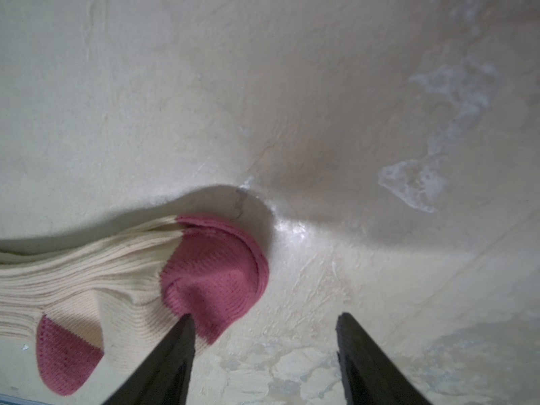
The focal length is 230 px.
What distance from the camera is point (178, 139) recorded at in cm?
11.0

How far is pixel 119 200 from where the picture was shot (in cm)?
12.7

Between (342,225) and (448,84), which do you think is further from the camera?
(342,225)

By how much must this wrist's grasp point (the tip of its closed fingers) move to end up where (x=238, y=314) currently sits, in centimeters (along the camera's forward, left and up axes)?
(2.1, 1.5, -0.3)

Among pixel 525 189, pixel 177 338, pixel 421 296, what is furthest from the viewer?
pixel 421 296

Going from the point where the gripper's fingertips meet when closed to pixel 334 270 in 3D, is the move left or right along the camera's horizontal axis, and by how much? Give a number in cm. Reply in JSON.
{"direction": "right", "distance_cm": 3.8}

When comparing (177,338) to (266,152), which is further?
(266,152)

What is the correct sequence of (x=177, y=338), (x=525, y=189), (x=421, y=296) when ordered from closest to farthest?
(x=177, y=338), (x=525, y=189), (x=421, y=296)

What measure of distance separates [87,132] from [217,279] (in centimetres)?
9.5

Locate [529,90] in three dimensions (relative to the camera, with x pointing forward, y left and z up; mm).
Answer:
(91, -101, 41)

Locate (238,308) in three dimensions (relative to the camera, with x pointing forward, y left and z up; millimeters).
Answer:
(116, 16, -50)

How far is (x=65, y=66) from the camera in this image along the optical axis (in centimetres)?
10.2

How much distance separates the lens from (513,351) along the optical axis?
0.142 metres

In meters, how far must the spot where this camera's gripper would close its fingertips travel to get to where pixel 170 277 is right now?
0.050

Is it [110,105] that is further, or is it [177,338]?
[110,105]

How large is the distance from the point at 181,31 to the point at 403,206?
124mm

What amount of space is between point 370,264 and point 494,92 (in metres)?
0.088

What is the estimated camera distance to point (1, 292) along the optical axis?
15.3 cm

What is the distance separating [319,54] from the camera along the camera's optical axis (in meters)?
0.092

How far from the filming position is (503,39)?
0.085m

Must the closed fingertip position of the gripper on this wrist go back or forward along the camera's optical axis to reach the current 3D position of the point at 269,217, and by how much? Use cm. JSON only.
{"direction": "forward", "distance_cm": 2.6}

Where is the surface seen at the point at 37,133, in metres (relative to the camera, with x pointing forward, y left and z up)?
(0.116, 0.122, 0.034)

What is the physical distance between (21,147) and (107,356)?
12.1cm

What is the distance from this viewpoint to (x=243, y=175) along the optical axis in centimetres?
11.5

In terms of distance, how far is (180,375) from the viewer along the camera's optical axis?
0.269ft

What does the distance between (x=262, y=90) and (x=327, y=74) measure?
0.028m

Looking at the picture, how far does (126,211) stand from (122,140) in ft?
0.125
